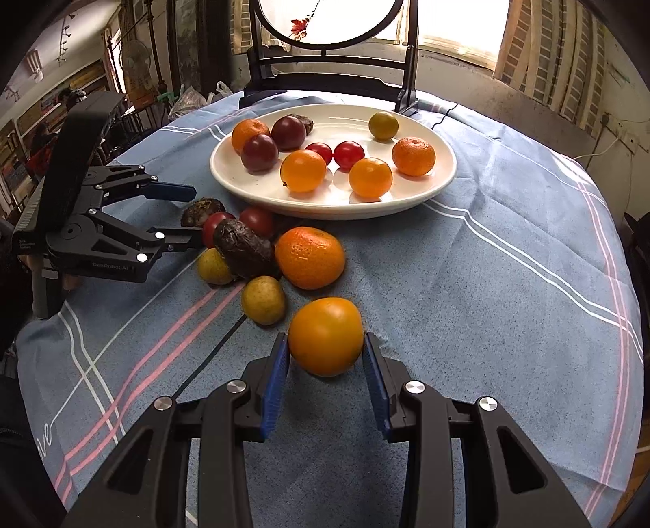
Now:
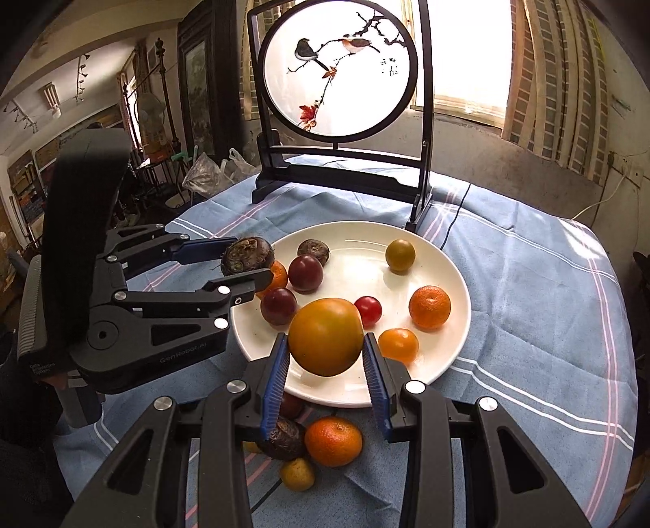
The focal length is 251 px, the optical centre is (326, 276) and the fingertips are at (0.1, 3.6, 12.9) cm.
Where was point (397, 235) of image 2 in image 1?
[380, 111]
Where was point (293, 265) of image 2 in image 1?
[276, 125]
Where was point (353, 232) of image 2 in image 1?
[337, 112]
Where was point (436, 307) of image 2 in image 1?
[419, 150]
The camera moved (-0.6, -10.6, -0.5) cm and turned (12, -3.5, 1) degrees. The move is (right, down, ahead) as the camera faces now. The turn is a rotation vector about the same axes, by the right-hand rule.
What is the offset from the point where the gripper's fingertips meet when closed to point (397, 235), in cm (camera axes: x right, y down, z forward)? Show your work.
Same point in image 1: (380, 111)
Lens distortion: too large to triangulate
Depth ≈ 32.9 cm
Right of the camera ≈ 9.7 cm
Down from the camera ≈ -5.6 cm
Offset = (right, down, depth) - fingertips = (9.7, -5.6, 32.9) - (0.1, 3.6, 12.9) = (9.6, -9.2, 20.0) cm
Between the fingers? no
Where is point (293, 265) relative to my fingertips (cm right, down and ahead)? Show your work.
Same point in image 1: (276, 125)
Lens distortion: too large to triangulate
Depth ≈ 28.2 cm
Right of the camera = (x - centre x) · depth / focal length = (293 - 326) · 28.2 / 251 = -3.7 cm
Down from the camera = (y - centre y) · depth / focal length = (265 - 276) · 28.2 / 251 = -1.2 cm
Offset = (right, down, depth) - fingertips = (-3.7, -1.2, 28.2) - (0.1, 3.6, 12.9) = (-3.8, -4.8, 15.3) cm
Between the fingers? no
